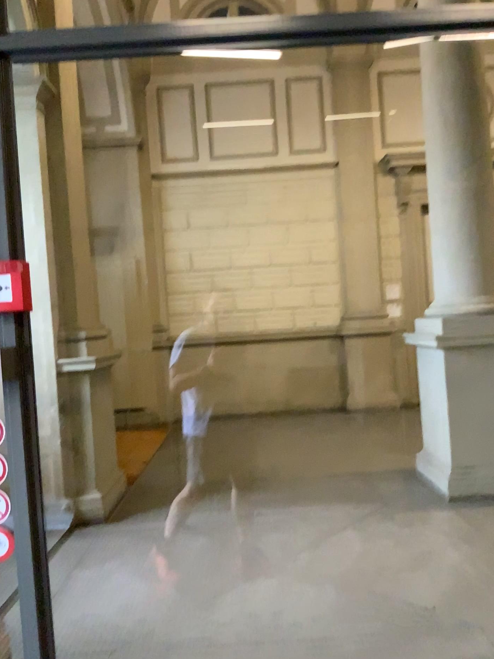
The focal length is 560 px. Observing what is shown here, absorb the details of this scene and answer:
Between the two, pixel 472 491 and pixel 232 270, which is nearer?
pixel 232 270

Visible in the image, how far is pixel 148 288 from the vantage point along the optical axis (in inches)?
63.2

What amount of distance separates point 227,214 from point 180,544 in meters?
2.98

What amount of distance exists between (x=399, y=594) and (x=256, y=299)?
2202 millimetres

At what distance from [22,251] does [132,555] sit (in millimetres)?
2812

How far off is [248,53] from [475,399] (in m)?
3.64

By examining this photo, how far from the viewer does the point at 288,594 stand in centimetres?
310

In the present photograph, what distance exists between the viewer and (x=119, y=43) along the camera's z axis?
153cm

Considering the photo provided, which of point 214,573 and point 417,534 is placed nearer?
point 214,573

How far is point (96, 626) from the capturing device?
2944 mm

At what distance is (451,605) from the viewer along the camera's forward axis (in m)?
2.87

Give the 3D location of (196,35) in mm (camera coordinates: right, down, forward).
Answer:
(-140, -806, 1539)

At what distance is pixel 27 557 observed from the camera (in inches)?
61.6

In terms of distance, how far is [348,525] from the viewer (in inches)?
155

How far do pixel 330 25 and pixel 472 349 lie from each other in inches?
135

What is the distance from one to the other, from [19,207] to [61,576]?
9.26ft

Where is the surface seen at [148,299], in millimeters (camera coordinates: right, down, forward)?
(-282, -87, 1612)

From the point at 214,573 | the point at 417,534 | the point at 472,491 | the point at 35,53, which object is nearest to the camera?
the point at 35,53

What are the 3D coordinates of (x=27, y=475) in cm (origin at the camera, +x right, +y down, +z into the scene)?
(-61, 41, 156)

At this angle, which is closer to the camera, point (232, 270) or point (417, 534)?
point (232, 270)

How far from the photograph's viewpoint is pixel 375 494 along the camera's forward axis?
4.48 meters

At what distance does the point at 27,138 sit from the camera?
1.56 metres

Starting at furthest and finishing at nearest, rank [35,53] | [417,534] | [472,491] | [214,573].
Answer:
[472,491] → [417,534] → [214,573] → [35,53]
